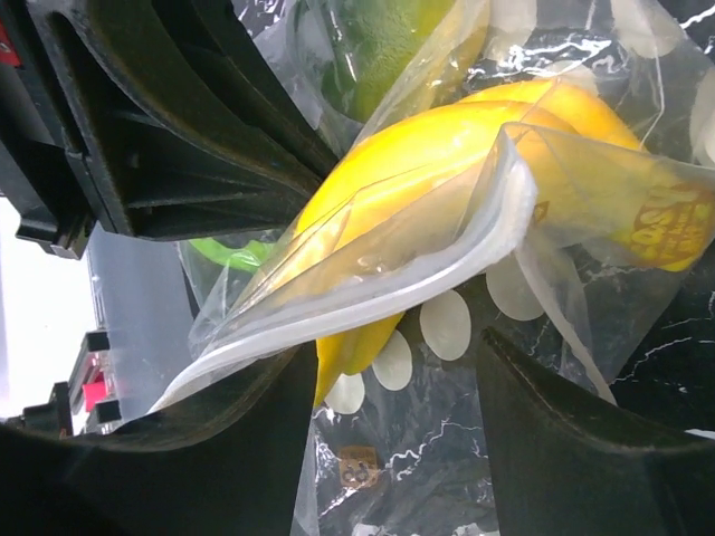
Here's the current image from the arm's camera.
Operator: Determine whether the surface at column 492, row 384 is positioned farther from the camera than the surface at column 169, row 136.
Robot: no
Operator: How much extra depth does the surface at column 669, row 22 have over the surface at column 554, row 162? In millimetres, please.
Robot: 23
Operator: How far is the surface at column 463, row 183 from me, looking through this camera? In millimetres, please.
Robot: 105
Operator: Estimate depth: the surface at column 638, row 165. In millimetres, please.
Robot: 103
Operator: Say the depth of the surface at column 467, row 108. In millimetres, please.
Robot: 112
